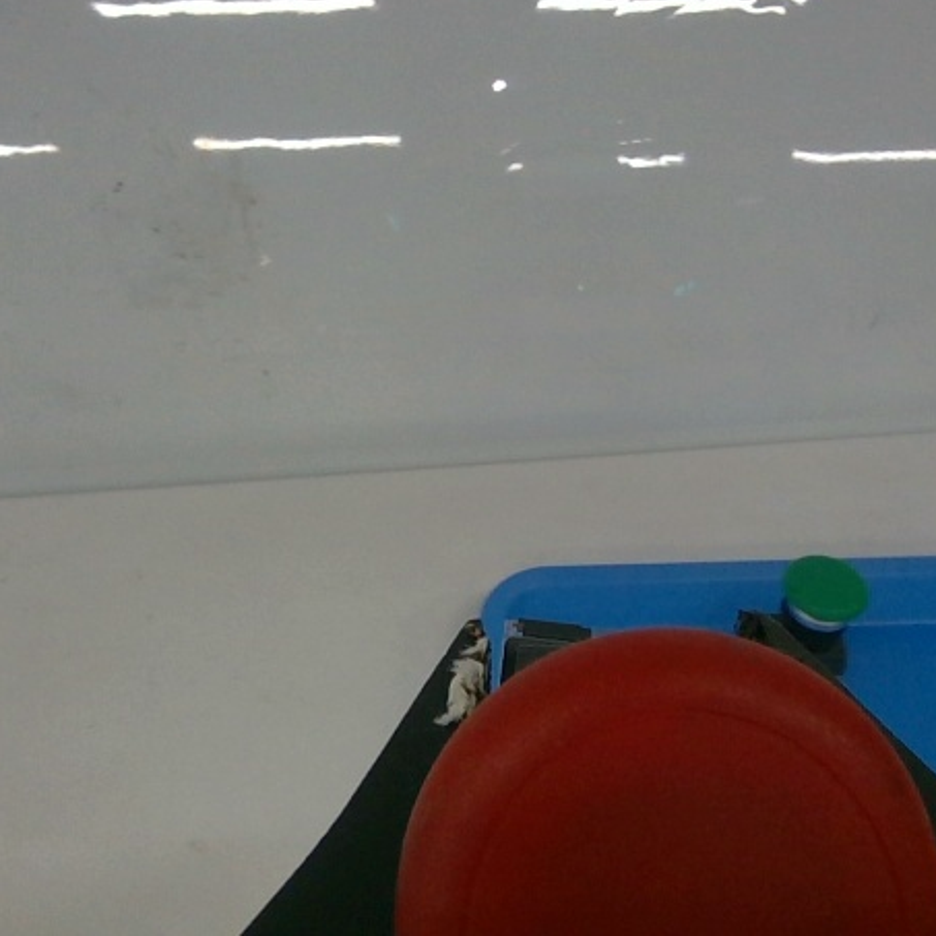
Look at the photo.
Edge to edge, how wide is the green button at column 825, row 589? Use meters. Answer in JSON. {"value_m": 0.037}
